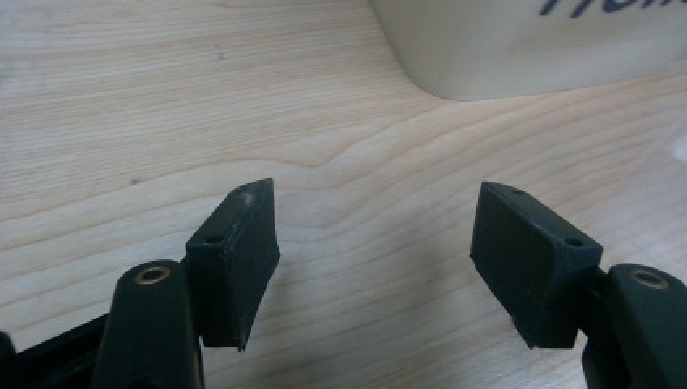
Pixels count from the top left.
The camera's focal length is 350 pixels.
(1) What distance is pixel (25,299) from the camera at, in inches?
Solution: 4.3 inches
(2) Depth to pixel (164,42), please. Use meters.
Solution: 0.165 meters
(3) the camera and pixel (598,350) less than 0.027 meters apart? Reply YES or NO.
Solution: NO
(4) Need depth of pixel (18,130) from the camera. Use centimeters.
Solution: 13.8 centimeters
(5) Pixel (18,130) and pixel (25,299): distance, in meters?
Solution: 0.072 meters
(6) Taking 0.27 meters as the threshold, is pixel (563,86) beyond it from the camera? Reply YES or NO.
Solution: NO
